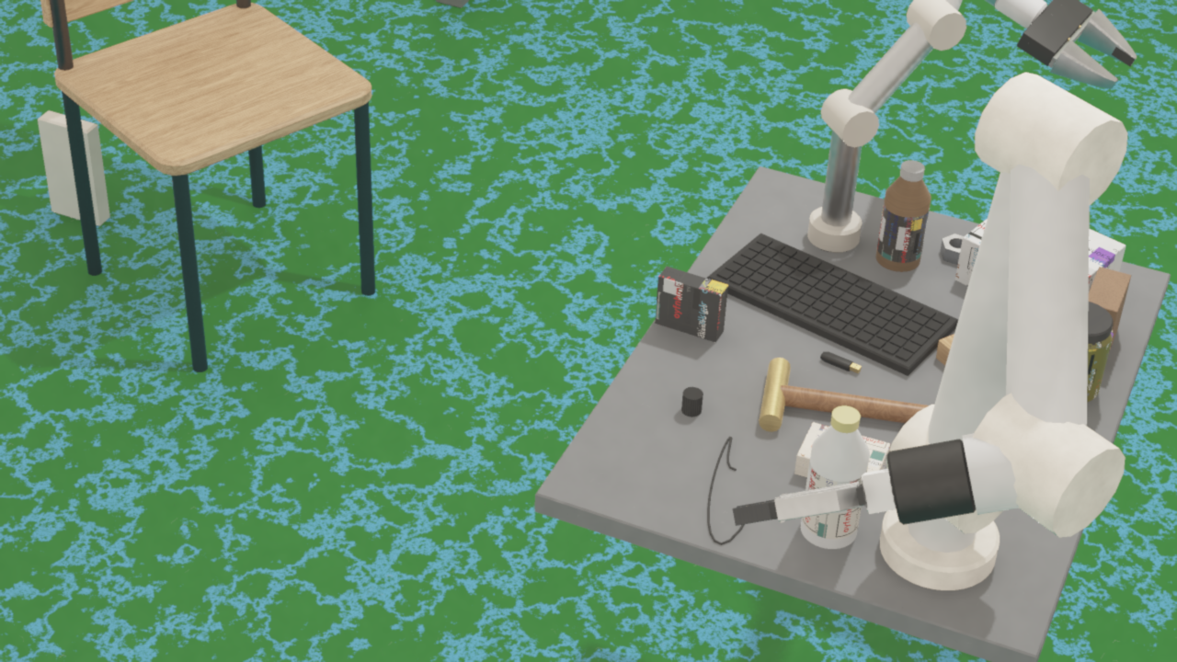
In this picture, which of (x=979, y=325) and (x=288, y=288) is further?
(x=288, y=288)

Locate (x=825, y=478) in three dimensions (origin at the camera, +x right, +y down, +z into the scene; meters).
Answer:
(0.256, 0.160, 2.158)

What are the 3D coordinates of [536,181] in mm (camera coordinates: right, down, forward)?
(-109, -315, 4198)

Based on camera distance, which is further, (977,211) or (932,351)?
(977,211)

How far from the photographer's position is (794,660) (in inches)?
124.06

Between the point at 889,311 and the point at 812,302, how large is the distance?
0.324ft

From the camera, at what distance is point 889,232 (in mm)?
2608

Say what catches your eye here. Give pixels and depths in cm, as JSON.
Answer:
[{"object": "plug", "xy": [839, 362], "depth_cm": 246.4}, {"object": "bottle", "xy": [832, 468], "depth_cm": 214.6}]

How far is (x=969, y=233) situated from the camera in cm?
259.2

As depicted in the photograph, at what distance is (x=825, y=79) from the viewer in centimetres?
457.5

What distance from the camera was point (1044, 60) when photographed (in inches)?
107.02

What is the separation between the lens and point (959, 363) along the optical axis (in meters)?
2.045

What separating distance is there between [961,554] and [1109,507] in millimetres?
1390

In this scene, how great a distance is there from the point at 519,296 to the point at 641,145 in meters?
0.610

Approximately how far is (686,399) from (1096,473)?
0.660 meters

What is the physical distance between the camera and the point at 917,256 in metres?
2.630

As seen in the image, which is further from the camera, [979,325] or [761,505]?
[979,325]

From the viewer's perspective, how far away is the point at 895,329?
2.509 m
